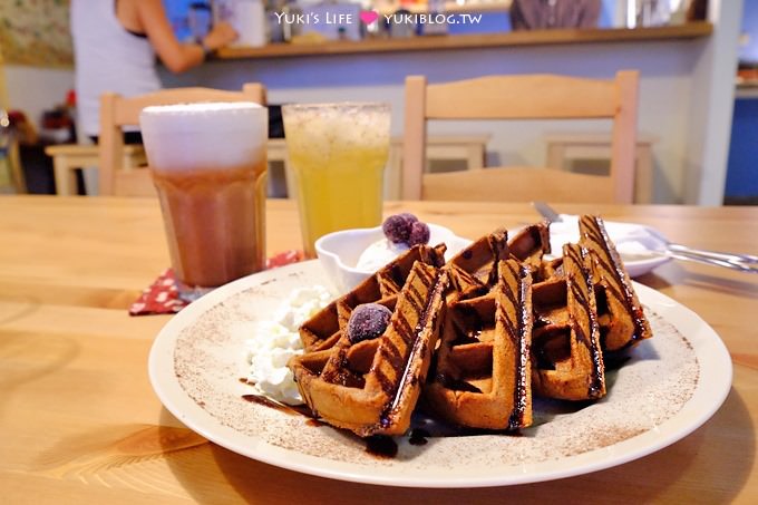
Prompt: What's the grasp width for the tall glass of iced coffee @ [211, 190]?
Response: 7.2 centimetres

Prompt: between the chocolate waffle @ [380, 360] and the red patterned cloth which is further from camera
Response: the red patterned cloth

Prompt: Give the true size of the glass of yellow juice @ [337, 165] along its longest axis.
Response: 12.2 centimetres

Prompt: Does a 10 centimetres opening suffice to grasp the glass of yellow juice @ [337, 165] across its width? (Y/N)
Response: Y

